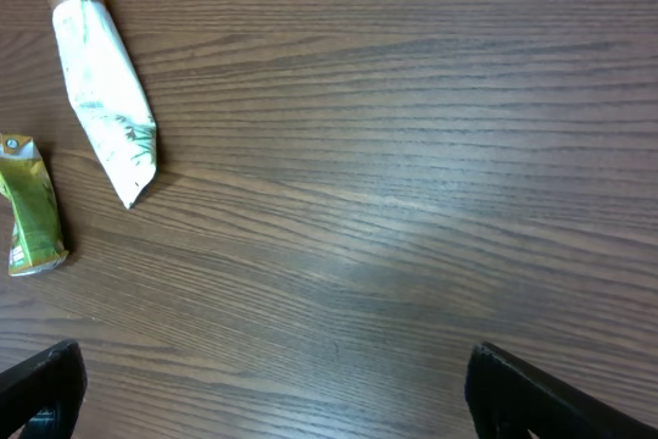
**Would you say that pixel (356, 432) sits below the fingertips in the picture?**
Yes.

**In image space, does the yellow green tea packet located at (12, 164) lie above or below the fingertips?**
Above.

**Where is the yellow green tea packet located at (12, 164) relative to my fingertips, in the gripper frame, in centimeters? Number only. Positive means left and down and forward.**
[+24.9, +3.7, +28.5]

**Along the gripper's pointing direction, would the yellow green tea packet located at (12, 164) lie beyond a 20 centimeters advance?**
Yes.

